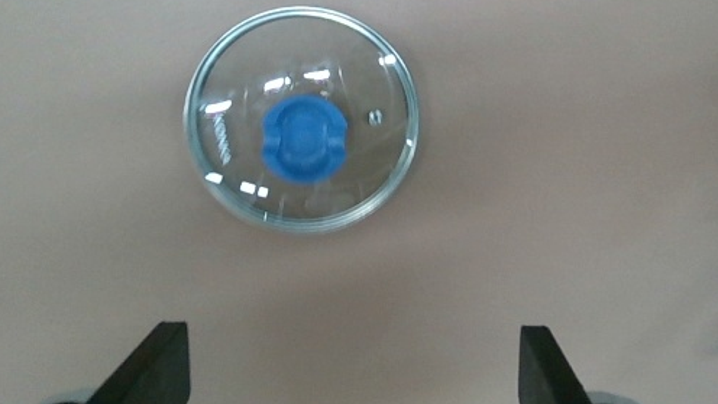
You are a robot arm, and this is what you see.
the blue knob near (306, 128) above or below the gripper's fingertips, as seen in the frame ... above
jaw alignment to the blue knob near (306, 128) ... left 4.8 centimetres and up 4.0 centimetres
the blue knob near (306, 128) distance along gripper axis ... 21.9 centimetres
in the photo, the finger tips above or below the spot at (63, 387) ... above
